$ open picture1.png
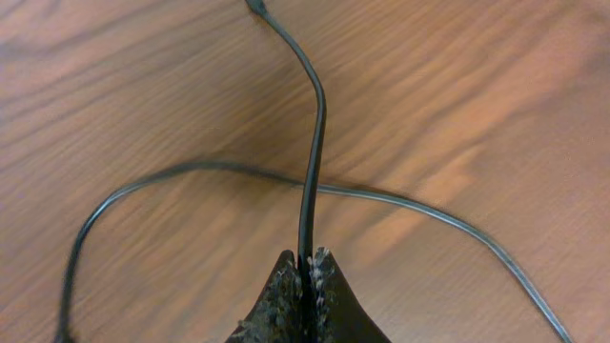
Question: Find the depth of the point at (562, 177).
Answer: approx. 20.9 centimeters

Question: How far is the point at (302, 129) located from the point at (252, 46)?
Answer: approx. 7.7 centimeters

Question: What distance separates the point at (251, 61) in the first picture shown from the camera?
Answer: approx. 23.2 centimeters

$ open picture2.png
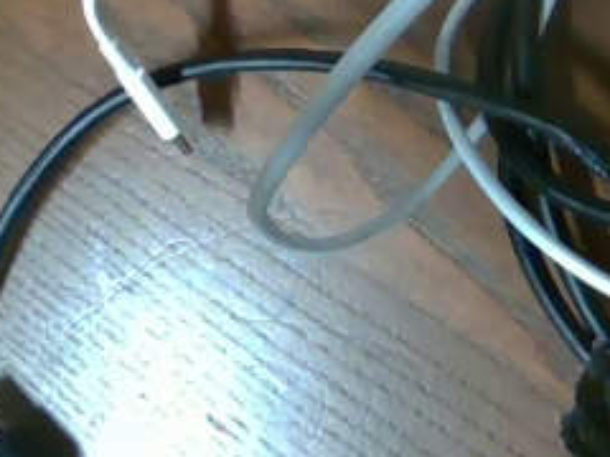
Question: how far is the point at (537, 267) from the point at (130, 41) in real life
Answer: approx. 9.9 centimeters

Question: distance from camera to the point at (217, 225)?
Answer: approx. 19.0 centimeters

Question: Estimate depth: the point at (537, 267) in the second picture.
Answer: approx. 17.0 centimeters

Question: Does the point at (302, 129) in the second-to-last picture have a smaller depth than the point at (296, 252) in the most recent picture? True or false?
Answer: false

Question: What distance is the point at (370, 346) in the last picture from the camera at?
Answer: approx. 18.7 centimeters

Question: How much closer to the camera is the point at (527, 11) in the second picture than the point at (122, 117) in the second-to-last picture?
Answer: 6.4 centimeters

